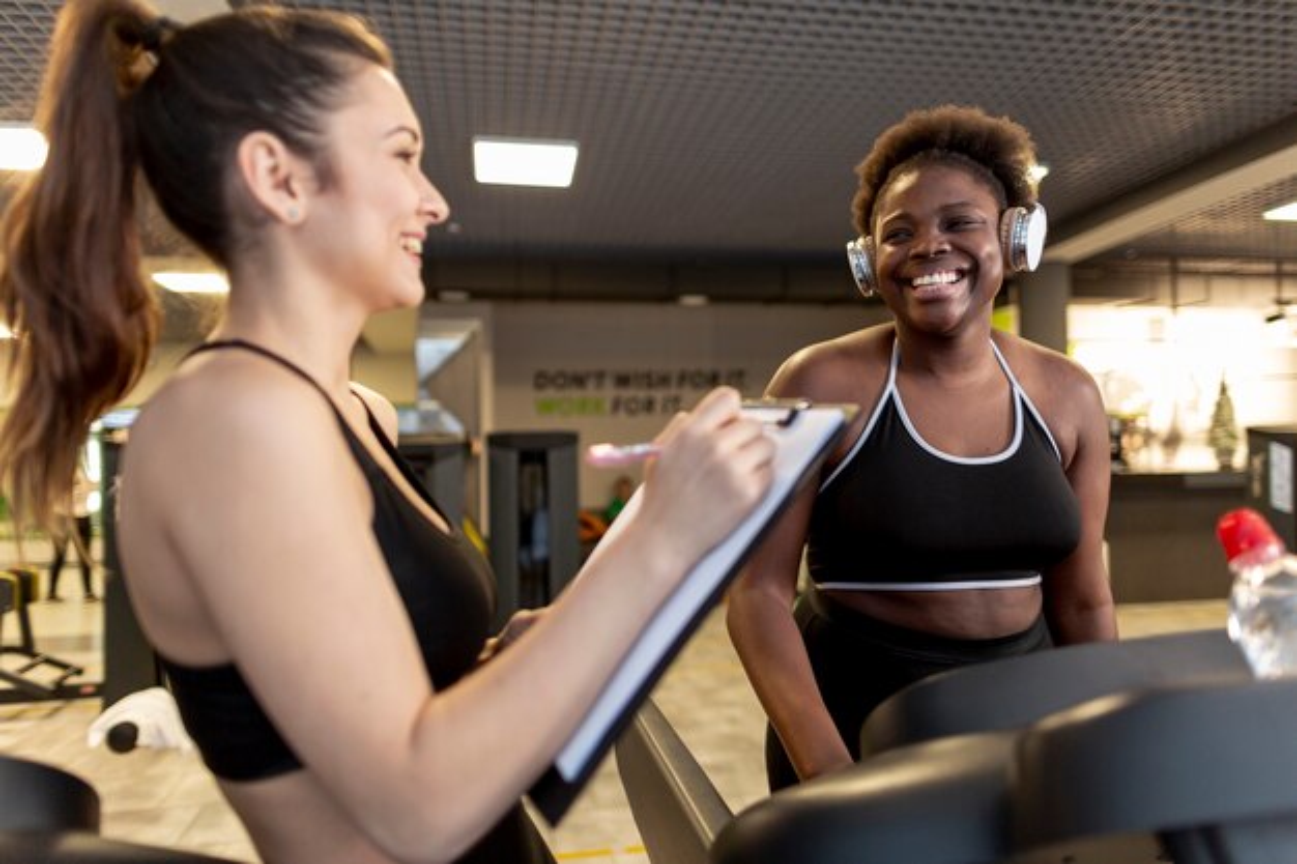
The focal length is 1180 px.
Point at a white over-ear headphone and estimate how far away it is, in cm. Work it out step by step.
Location: (1012, 245)
Edges: (852, 268), (1045, 233)
Size in the image = √((1045 − 852)² + (268 − 233)²) = 196 px
True size ≈ 21.4 cm
Distance from the camera = focal length × true size / size in the image = 1180 × 21.4 / 196 = 128.8 cm
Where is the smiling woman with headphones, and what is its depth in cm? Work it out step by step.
Location: (929, 461)
Edges: (842, 765), (997, 119)
Size in the image = √((997 − 842)² + (765 − 119)²) = 664 px
True size ≈ 70.6 cm
Distance from the camera = focal length × true size / size in the image = 1180 × 70.6 / 664 = 125.5 cm
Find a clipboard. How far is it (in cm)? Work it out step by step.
Location: (688, 599)
Edges: (539, 811), (825, 405)
Size in the image = √((825 − 539)² + (811 − 405)²) = 497 px
True size ≈ 29.9 cm
Distance from the camera = focal length × true size / size in the image = 1180 × 29.9 / 497 = 71.0 cm
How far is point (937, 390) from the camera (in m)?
1.285
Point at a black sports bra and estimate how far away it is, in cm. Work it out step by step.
Location: (421, 589)
Edges: (210, 767), (438, 510)
Size in the image = √((438 − 210)² + (767 − 510)²) = 344 px
True size ≈ 23.6 cm
Distance from the camera = focal length × true size / size in the image = 1180 × 23.6 / 344 = 81.0 cm
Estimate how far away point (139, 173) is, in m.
0.858
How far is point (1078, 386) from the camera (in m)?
1.341
